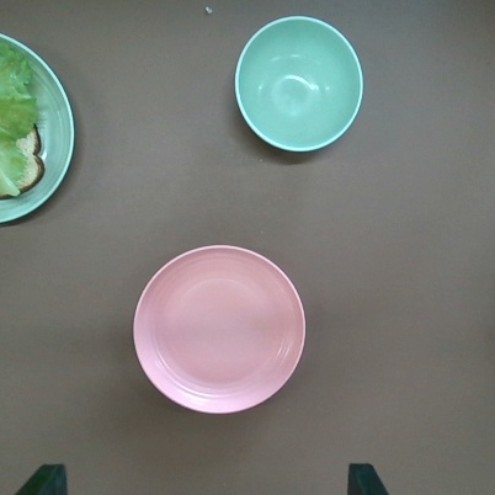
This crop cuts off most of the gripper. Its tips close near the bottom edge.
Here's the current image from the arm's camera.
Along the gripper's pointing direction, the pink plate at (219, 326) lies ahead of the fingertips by 41.1 cm.
